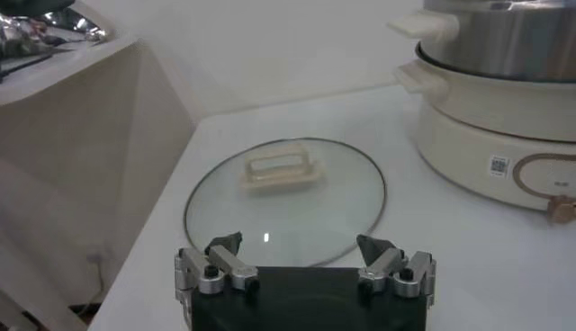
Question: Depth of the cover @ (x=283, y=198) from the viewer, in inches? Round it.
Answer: Its depth is about 16 in.

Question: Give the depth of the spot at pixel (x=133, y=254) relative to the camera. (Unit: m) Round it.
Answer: It's roughly 0.38 m from the lens.

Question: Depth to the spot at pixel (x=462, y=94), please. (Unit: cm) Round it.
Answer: Estimated at 30 cm.

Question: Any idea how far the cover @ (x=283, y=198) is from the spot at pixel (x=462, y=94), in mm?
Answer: It's about 244 mm.

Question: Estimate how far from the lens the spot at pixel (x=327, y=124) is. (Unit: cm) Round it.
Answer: I'd estimate 57 cm.

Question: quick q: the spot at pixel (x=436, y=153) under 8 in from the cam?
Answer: Nope

